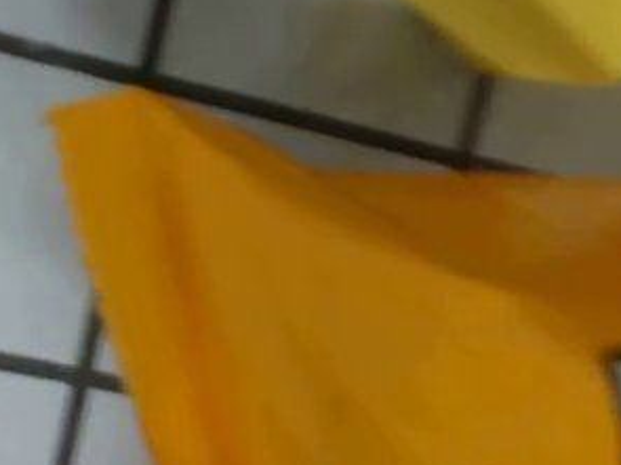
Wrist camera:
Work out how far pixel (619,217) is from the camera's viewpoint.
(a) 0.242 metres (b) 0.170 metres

b

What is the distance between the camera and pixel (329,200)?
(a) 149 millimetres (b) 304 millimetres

a

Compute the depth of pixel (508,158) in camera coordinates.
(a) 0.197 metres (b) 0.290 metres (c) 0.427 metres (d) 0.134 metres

a

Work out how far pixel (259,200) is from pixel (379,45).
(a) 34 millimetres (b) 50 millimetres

b

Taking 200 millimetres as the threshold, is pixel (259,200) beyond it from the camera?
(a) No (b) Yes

a

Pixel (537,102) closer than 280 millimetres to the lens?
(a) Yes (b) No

a

